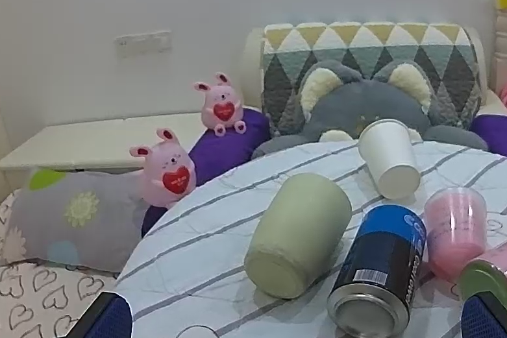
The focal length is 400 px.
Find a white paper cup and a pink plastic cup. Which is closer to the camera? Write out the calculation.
White paper cup: pixel (387, 150), depth ≈ 46.0 cm
Pink plastic cup: pixel (456, 211), depth ≈ 33.9 cm
Depths: 33.9 < 46.0
Closer to the camera: pink plastic cup
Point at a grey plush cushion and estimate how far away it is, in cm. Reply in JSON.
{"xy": [66, 217], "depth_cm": 101.6}
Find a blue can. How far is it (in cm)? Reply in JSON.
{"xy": [369, 302], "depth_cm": 27.1}
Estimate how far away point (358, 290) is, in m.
0.275
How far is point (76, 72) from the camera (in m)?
1.439
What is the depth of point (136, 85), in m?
1.439
